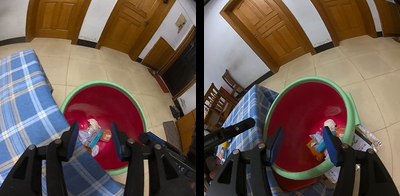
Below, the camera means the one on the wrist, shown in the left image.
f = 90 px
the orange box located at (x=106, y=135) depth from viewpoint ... 36.9 centimeters
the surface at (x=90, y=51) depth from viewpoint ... 143.9 centimeters
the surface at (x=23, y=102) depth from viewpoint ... 13.4 centimeters
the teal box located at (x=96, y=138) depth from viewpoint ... 33.5 centimeters
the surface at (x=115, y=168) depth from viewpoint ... 15.9 centimeters
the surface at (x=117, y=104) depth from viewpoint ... 32.7 centimeters
